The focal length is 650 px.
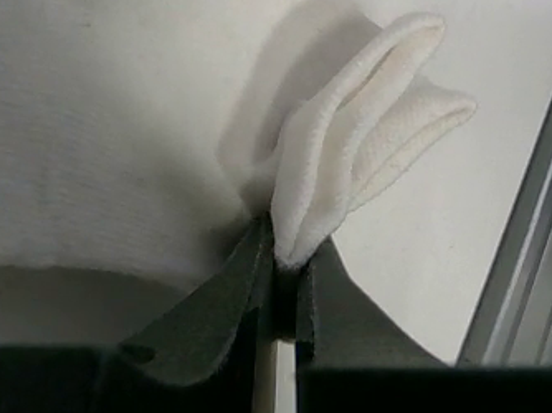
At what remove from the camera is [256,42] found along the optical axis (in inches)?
5.77

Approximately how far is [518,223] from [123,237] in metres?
0.179

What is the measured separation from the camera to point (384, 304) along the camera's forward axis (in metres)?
0.195

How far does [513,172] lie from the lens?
249 mm

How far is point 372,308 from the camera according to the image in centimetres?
9.4

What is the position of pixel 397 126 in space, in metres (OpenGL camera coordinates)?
(0.028, 0.018, -0.145)

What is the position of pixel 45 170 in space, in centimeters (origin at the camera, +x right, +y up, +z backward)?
(-4.1, 0.6, -11.7)

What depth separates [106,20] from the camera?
12.1 cm

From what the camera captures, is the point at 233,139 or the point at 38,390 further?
the point at 233,139

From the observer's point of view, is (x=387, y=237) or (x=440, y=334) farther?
(x=440, y=334)

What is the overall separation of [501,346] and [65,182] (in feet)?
0.622

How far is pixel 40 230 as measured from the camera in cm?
11.7

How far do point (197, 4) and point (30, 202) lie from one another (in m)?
0.053

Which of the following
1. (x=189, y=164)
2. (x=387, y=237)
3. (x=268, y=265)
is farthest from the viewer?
(x=387, y=237)

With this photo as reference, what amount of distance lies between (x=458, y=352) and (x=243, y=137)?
0.421ft

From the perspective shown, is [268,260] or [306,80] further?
[306,80]

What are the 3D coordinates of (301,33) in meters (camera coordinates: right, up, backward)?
(0.006, 0.042, -0.154)

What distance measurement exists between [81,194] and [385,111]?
67mm

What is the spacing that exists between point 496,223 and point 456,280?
34mm

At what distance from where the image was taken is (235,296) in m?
0.098

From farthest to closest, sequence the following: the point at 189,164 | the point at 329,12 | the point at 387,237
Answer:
1. the point at 387,237
2. the point at 329,12
3. the point at 189,164

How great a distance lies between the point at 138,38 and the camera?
0.127 m

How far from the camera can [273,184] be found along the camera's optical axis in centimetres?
14.6
